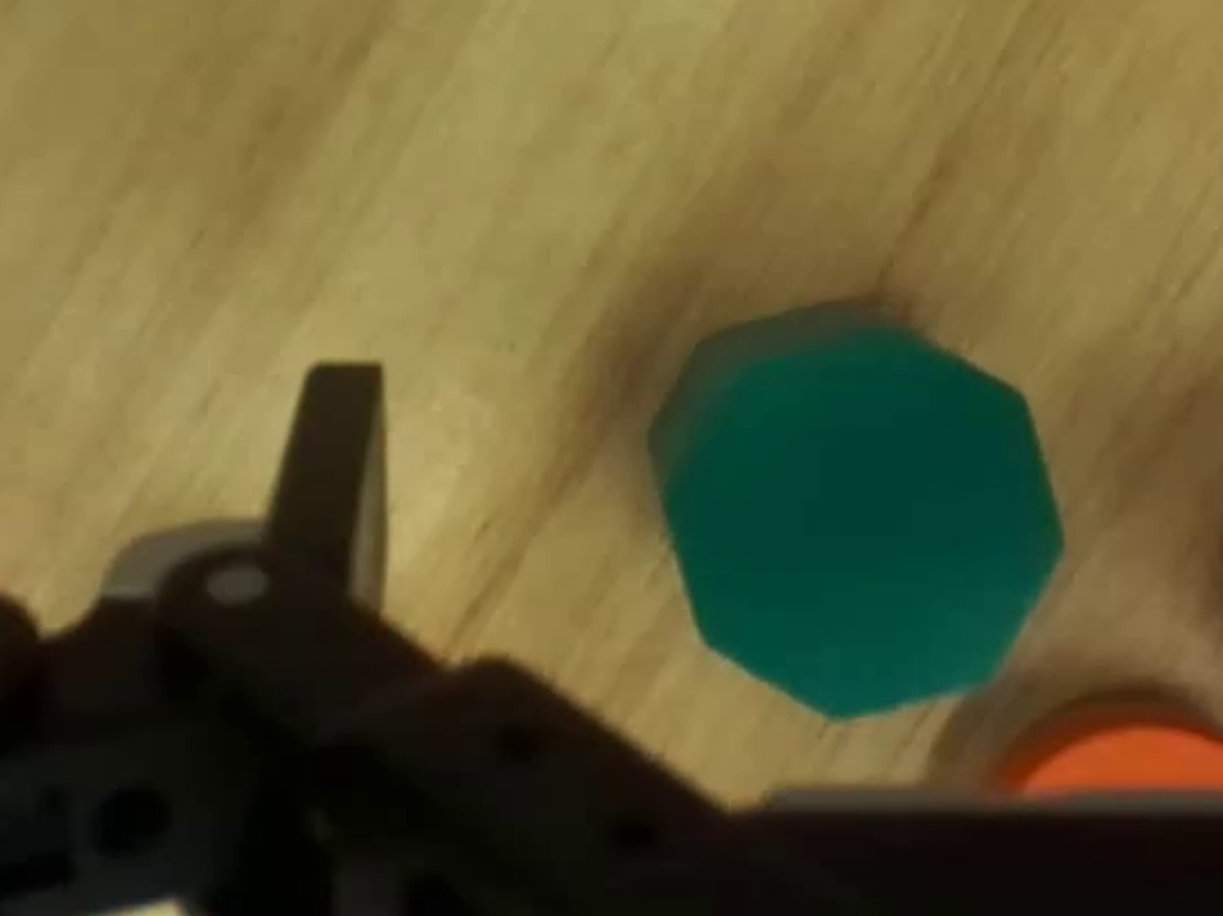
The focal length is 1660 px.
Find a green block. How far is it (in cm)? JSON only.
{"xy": [851, 470], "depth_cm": 15.9}
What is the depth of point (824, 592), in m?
0.160
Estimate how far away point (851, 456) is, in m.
0.159
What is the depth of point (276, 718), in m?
0.100
